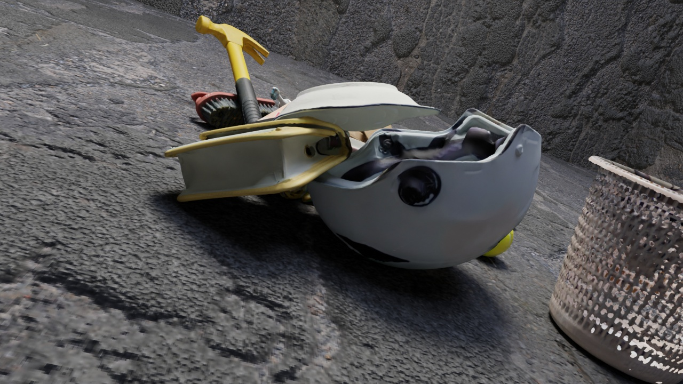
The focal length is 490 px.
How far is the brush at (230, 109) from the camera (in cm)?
83.9
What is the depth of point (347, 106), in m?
0.519
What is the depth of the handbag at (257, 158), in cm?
52.1
